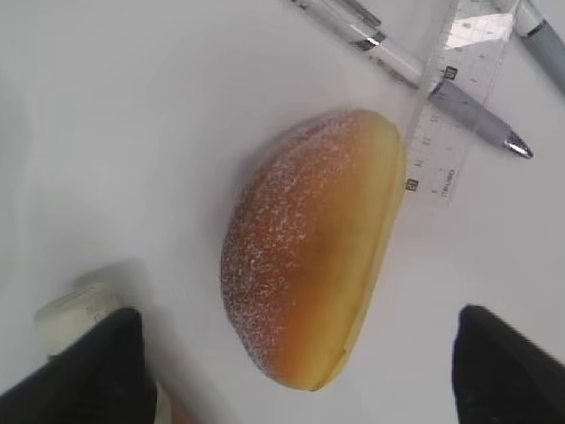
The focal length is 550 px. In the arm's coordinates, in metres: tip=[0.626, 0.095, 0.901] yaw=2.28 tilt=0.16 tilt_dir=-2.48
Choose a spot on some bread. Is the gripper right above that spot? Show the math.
Bread: at (314, 214)
Going straight down, the gripper lands at: (295, 246)
Offset right in the image ≈ 0.007 m
Offset up in the image ≈ 0.011 m
Image right, in the arm's axes = (cos(yaw), sin(yaw)) = (cos(2.28), sin(2.28)) = (-0.651, 0.759)
Image up, in the arm's axes = (-sin(yaw), cos(yaw)) = (-0.759, -0.651)
Move = offset right * image right + offset up * image up = 0.007 * (-0.651, 0.759) + 0.011 * (-0.759, -0.651) = (-0.013, -0.002) m
Target = tip + move = (0.626, 0.095) + (-0.013, -0.002) = (0.613, 0.093) m
Length of the move = sqrt((-0.013)^2 + (-0.002)^2) = 0.013 m
Lined up (within 0.02 m)? 0.013 < 0.02, so yes
